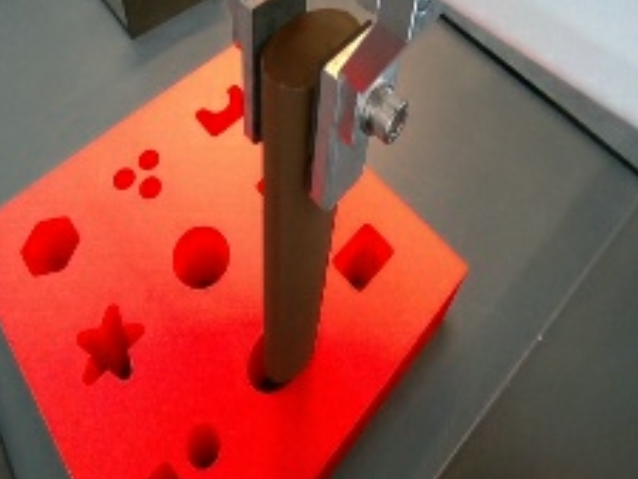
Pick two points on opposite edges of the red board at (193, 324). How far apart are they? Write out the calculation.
Physical span ≈ 23.3 cm
Edges: (46, 177), (332, 464)
Span in the image = √((332 − 46)² + (464 − 177)²) = 405 px
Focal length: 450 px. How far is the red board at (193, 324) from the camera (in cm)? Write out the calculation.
Depth = focal length × physical span / span in the image = 450 × 23.3 / 405 = 25.9 cm
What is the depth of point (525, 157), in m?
0.390
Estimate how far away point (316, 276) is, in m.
0.183
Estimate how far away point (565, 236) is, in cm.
35.1
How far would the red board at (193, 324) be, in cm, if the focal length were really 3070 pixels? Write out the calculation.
Depth = focal length × physical span / span in the image = 3070 × 23.3 / 405 = 176.6 cm
